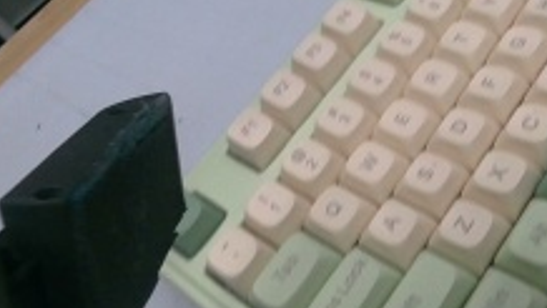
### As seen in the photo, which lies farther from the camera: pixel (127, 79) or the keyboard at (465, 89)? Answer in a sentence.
From the camera's viewpoint, the farther of pixel (127, 79) and the keyboard at (465, 89) is pixel (127, 79).

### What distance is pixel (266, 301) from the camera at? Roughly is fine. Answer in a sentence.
By my estimate, pixel (266, 301) is 16 cm from the camera.

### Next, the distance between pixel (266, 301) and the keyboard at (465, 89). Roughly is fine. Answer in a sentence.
A string stretched from pixel (266, 301) to the keyboard at (465, 89) would measure 9 cm.

